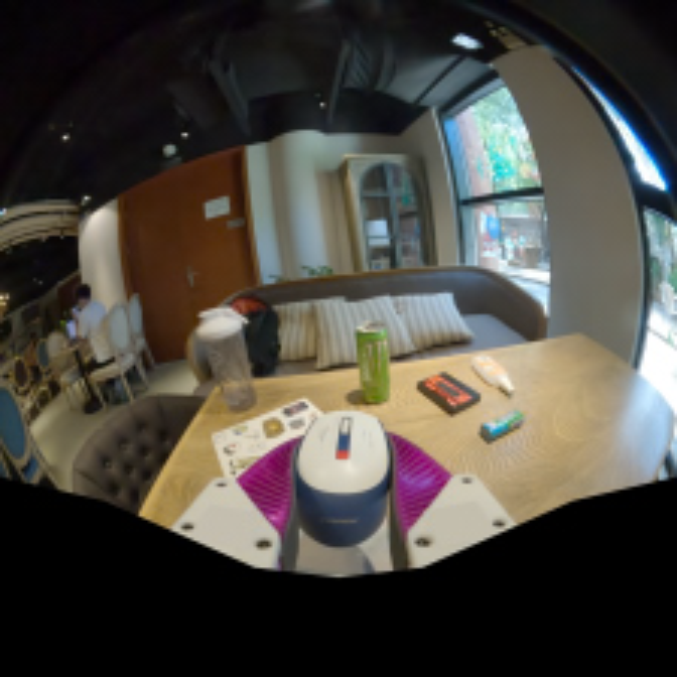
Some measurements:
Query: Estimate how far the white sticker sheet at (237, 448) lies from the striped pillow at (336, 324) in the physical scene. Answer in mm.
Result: 938 millimeters.
